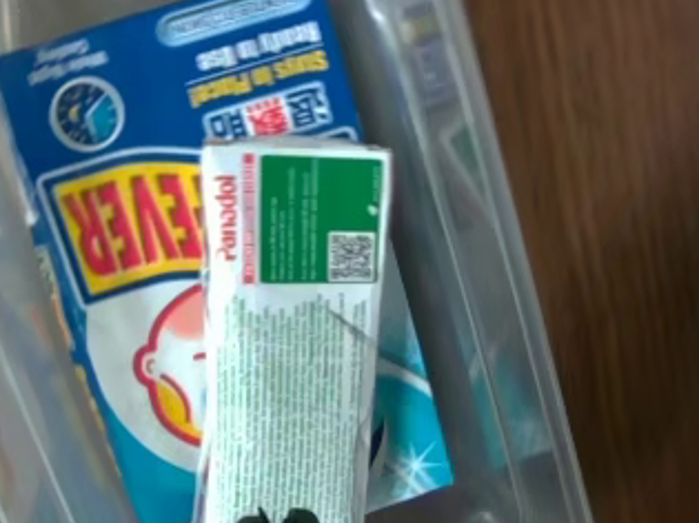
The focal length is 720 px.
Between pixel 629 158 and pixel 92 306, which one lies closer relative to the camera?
pixel 92 306

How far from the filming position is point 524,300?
0.272 metres

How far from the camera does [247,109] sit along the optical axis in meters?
0.209

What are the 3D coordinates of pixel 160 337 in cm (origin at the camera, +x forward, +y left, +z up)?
(21.1, 5.7, -2.3)

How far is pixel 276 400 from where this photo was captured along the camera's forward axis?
185mm

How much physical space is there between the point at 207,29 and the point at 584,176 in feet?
0.476

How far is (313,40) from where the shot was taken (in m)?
0.212

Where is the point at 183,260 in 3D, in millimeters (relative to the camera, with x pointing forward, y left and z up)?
(210, 50, 0)

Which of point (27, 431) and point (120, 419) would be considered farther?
point (27, 431)

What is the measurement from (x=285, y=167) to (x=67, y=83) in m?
0.075

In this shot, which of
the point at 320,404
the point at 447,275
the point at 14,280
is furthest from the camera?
the point at 447,275

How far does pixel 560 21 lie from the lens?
0.865ft

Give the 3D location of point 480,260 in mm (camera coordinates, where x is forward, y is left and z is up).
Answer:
(268, -46, 0)

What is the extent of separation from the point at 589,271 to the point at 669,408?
65 millimetres

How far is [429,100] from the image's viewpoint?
258 mm

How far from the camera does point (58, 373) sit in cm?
24.3

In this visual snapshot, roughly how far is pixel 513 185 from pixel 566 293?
1.79 inches

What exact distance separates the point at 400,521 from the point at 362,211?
0.473 feet

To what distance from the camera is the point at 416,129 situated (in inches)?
10.17

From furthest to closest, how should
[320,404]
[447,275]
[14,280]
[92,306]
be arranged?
[447,275] > [14,280] > [92,306] > [320,404]

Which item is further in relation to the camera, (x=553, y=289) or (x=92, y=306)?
(x=553, y=289)

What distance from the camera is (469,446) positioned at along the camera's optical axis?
0.275 m

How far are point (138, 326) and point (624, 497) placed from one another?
20.1cm
